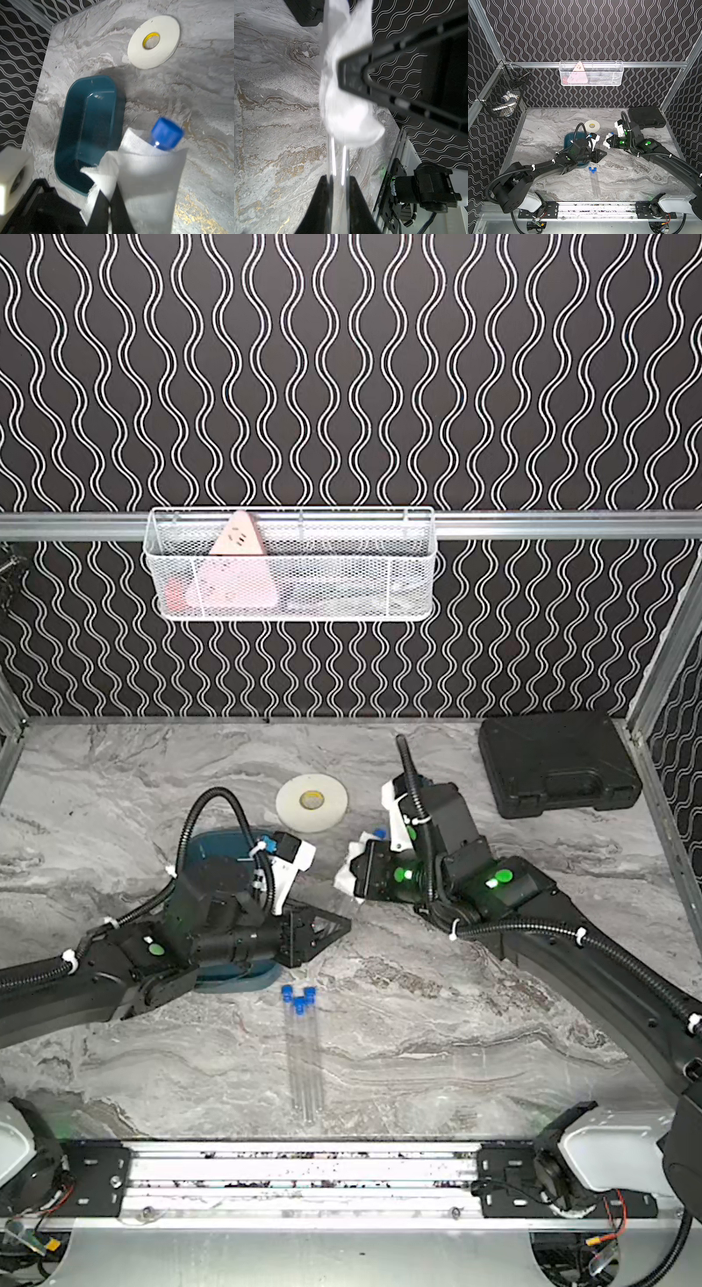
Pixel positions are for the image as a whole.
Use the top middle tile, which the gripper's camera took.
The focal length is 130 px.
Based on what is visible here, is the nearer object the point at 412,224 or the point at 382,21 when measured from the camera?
the point at 412,224

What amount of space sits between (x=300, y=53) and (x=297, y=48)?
0.01 metres

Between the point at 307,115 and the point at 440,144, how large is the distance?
0.59 m

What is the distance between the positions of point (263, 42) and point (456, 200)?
499 mm

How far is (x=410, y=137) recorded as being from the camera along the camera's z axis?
65.5cm

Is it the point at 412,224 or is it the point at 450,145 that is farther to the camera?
the point at 450,145

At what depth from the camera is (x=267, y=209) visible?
0.18 meters

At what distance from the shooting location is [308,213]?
6.7cm

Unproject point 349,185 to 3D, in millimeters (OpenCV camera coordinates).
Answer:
(-1, 39, 83)

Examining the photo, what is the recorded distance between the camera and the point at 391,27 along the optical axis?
0.51 metres

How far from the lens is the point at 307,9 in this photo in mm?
317

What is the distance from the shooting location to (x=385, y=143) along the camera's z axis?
0.48 metres

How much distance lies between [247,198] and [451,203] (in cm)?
38.1

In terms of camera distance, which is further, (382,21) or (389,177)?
(382,21)

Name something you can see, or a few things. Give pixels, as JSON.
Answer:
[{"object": "tube", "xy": [338, 160]}]

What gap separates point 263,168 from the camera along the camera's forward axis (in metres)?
0.19

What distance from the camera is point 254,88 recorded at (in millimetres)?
208

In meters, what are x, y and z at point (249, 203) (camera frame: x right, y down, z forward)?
(-0.132, 0.105, 0.163)
